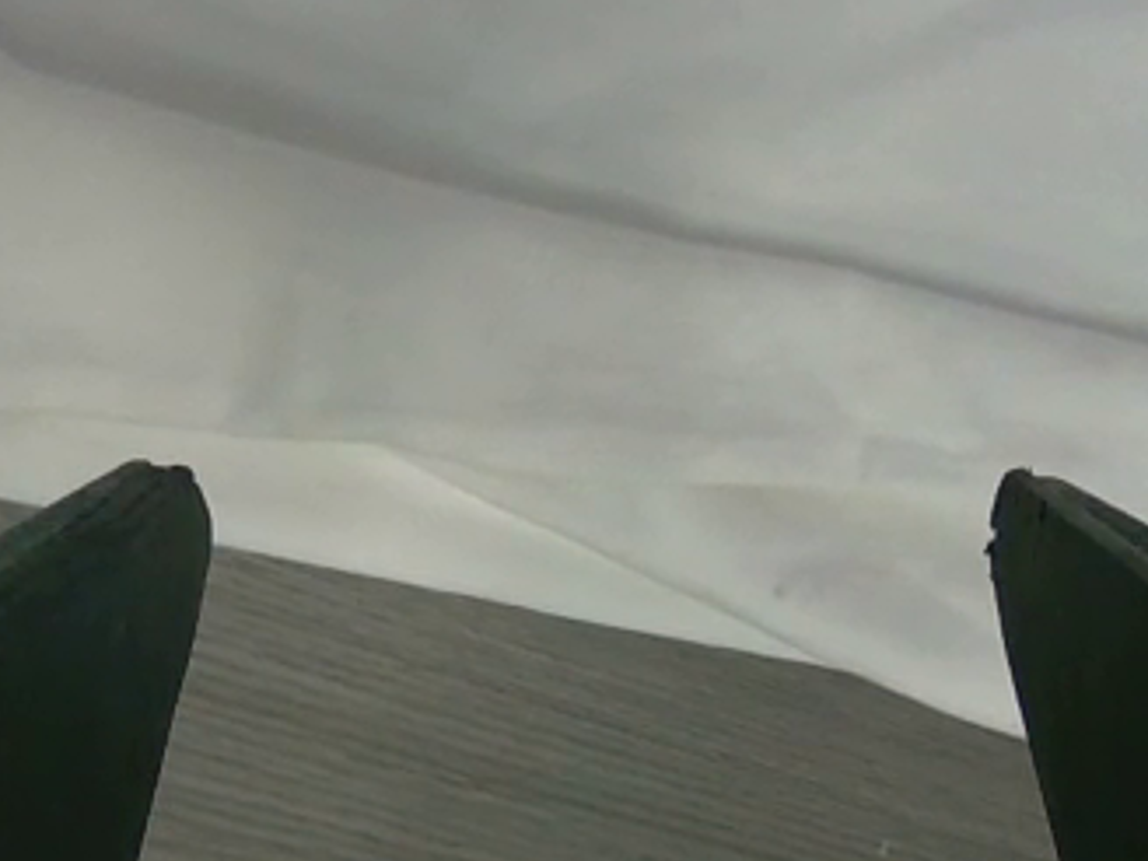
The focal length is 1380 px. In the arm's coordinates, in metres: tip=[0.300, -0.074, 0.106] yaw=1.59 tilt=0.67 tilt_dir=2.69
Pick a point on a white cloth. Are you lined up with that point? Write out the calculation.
White cloth: pixel (603, 43)
Going straight down, the gripper lands at: (426, 301)
Offset right in the image ~ 0.032 m
Offset up in the image ~ 0.040 m
Image right, in the arm's axes = (cos(yaw), sin(yaw)) = (cos(1.59), sin(1.59)) = (-0.019, 1.000)
Image up, in the arm's axes = (-sin(yaw), cos(yaw)) = (-1.000, -0.019)
Move = offset right * image right + offset up * image up = 0.032 * (-0.019, 1.000) + 0.040 * (-1.000, -0.019) = (-0.041, 0.031) m
Goal = tip + move = (0.300, -0.074) + (-0.041, 0.031) = (0.259, -0.043) m
Distance to move = sqrt((-0.041)**2 + 0.031**2) = 0.051 m
Lined up (within 0.02 m)? 0.051 >= 0.02, so no
